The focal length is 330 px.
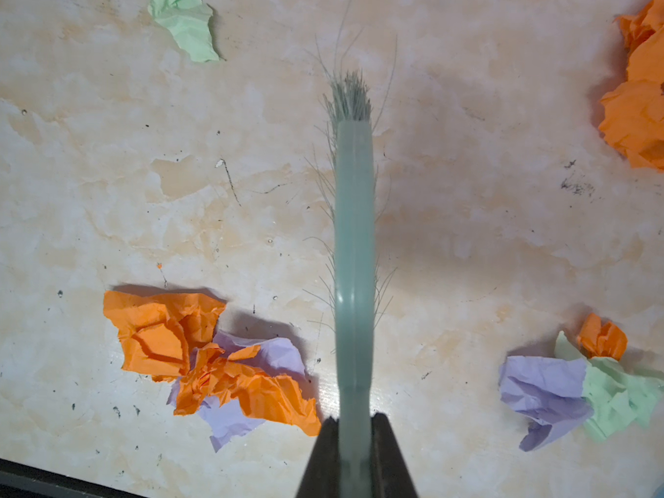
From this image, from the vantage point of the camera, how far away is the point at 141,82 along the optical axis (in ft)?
0.82

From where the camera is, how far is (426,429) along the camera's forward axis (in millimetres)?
246

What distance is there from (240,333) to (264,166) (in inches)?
4.63

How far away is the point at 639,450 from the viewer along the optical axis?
24.0 cm

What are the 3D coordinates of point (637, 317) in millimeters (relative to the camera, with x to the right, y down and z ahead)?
(237, 49, 239)

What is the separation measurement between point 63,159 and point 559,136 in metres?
0.37

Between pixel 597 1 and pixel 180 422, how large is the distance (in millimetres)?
436

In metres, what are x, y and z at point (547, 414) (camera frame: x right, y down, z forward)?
(0.149, 0.107, 0.218)

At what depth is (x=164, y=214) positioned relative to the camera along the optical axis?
25.1 centimetres

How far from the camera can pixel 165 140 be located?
0.25 meters

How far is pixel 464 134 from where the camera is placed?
243 millimetres

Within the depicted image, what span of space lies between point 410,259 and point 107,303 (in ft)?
0.71

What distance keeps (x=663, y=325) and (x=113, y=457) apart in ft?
1.40

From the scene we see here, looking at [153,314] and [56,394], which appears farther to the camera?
[56,394]

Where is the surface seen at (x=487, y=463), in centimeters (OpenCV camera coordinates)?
(11.9, 15.3, 24.4)

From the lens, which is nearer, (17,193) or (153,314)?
(153,314)

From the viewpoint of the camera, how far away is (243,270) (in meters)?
0.25

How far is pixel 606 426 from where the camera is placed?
219 millimetres

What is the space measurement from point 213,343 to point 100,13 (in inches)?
9.43

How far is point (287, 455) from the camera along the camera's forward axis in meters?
0.25
